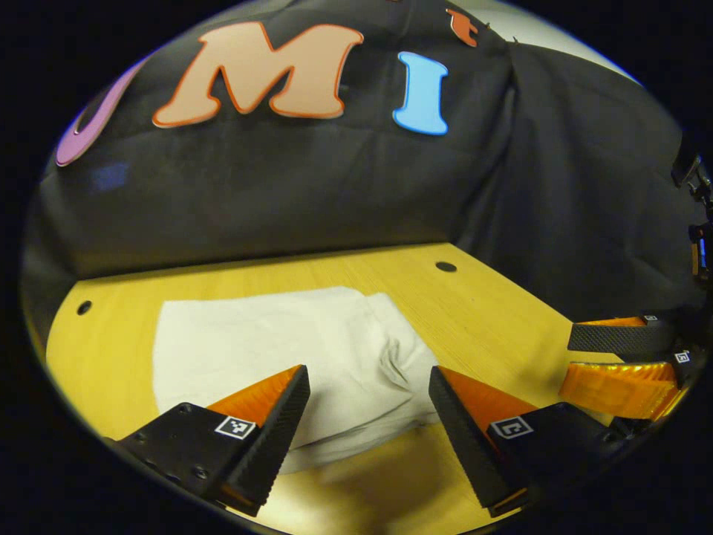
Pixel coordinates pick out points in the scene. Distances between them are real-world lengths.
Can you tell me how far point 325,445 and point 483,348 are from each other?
0.900 feet

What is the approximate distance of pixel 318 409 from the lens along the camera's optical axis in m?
0.189

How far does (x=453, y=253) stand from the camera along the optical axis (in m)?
0.630

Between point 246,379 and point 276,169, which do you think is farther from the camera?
point 276,169

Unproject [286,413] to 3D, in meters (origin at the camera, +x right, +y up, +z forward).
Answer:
(-0.038, -0.085, 0.098)

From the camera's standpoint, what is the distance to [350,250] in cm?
57.0

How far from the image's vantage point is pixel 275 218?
0.431 metres

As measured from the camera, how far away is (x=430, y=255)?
59.8cm

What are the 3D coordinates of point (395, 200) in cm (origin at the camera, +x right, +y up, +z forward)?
(8.8, 17.5, 51.9)

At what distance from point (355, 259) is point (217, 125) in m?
0.426

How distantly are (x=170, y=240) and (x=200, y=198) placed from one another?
0.116m

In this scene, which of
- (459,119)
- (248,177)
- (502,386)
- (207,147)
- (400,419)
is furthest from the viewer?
(459,119)

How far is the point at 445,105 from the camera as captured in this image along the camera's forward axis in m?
0.419

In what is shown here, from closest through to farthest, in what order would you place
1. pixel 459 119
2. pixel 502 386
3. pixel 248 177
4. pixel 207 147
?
pixel 502 386 < pixel 207 147 < pixel 248 177 < pixel 459 119

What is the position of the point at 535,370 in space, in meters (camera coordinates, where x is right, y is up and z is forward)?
(0.271, -0.180, 0.255)

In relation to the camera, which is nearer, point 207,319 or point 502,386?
point 502,386

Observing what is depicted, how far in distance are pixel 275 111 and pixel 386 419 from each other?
0.510 m

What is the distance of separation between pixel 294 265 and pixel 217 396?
0.345 meters

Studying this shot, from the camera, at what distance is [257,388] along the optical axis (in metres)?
0.111

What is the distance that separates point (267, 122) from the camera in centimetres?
31.0

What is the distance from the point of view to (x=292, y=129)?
33.8 centimetres

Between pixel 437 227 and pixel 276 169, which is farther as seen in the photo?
pixel 437 227

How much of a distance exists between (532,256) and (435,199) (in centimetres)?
46.8
